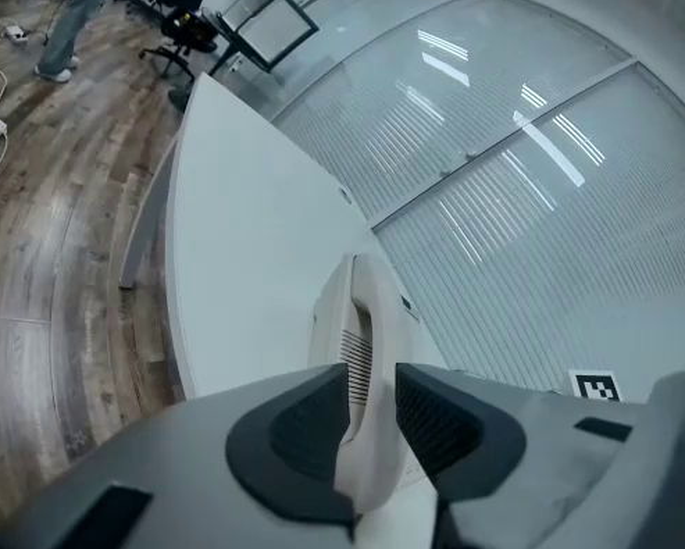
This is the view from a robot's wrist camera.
1. camera to the surface at column 541, row 287 distance pls
44.8 cm
2. Looking at this photo, what's the depth of the surface at column 371, row 232?
69.5 cm
3. Calculate the distance from the surface at column 371, row 232 to the surface at column 452, row 235.
26.7 cm
4. How distant is the surface at column 343, row 223 from the surface at column 197, row 220?
36.3 cm
5. Order the surface at column 241, row 355 and the surface at column 343, row 223 by distance to the camera: which is closest?
The surface at column 241, row 355
6. How far from the camera would you say the surface at column 452, row 235 is?
60.3 cm
7. The surface at column 197, row 220 or the surface at column 366, row 209: which one is nearer the camera?
The surface at column 197, row 220
